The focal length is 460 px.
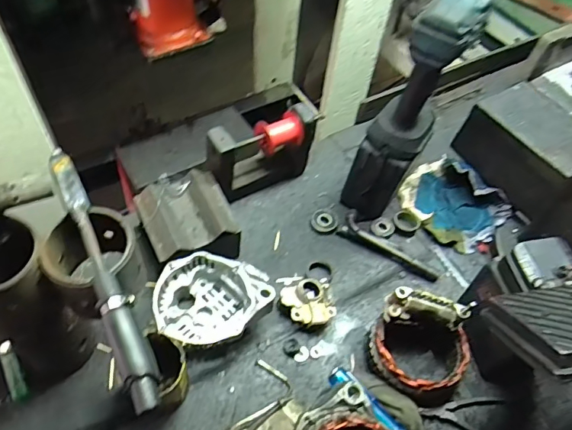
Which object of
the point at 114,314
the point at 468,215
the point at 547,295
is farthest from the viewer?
the point at 468,215

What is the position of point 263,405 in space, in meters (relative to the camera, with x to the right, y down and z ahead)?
(-0.029, 0.245, 0.574)

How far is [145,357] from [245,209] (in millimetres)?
410

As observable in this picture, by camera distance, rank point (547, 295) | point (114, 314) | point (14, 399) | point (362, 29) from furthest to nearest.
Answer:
1. point (362, 29)
2. point (14, 399)
3. point (547, 295)
4. point (114, 314)

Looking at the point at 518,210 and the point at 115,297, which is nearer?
the point at 115,297

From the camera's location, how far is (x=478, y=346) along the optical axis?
634mm

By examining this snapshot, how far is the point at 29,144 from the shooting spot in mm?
670

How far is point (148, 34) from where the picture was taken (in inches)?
30.88

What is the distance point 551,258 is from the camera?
52.4 cm

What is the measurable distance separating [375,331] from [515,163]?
1.078 ft

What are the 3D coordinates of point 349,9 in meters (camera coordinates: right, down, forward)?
(0.107, -0.356, 0.847)

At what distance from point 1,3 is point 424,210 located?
2.449 metres

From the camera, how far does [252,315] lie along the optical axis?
0.565m

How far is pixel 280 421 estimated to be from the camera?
55.8 cm

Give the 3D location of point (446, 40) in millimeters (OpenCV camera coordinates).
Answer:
(163, -178, 511)

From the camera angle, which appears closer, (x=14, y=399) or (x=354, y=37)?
(x=14, y=399)

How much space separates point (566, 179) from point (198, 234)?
1.583ft

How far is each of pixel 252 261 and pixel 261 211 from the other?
95 mm

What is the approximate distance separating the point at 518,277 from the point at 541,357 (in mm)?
156

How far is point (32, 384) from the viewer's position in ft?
1.778

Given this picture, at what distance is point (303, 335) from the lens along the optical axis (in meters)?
0.633

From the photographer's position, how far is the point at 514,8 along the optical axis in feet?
4.186

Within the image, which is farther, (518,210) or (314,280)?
(518,210)
